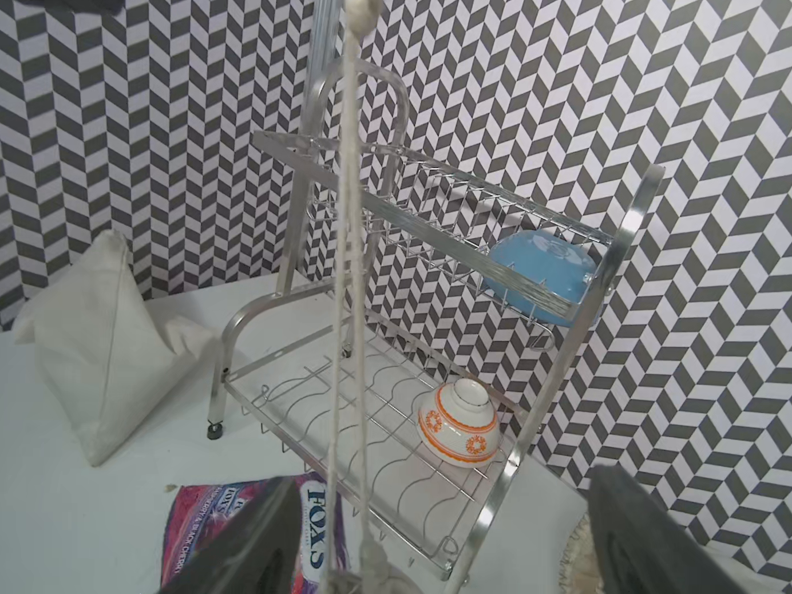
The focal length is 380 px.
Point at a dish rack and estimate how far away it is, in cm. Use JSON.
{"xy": [435, 504], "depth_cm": 47.5}
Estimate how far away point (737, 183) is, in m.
0.405
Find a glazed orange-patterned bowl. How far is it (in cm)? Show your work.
Position in the image: (458, 420)
Opposite edges: (420, 437), (495, 413)
Apparent size = √((495 - 420)² + (437 - 413)²) = 79 px
Real size ≈ 10.1 cm
Distance from the camera = focal length × real size / apparent size = 380 × 10.1 / 79 = 48.6 cm
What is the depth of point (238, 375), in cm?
48.1
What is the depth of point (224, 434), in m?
0.468
